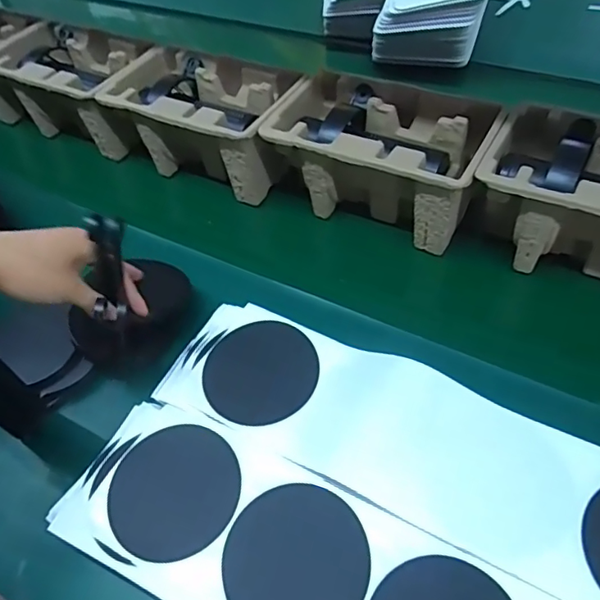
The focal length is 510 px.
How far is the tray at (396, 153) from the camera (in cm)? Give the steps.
Endpoints: (258, 130), (471, 197)
Real span ≈ 25.0 cm
Apparent span = √((471 − 258)² + (197 − 130)²) = 223 px
Depth = focal length × real span ÷ apparent span = 510 × 25.0 ÷ 223 = 57.2 cm
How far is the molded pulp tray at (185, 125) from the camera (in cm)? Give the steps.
Endpoints: (95, 98), (300, 76)
Real span ≈ 26.1 cm
Apparent span = √((300 − 95)² + (98 − 76)²) = 206 px
Depth = focal length × real span ÷ apparent span = 510 × 26.1 ÷ 206 = 64.6 cm
